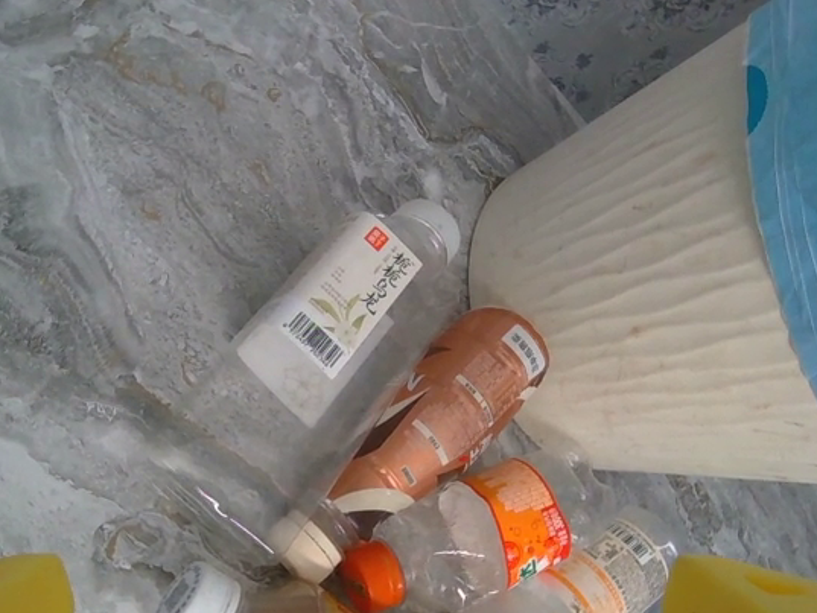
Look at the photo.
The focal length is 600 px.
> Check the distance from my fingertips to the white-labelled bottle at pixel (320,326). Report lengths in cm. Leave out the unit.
16.5
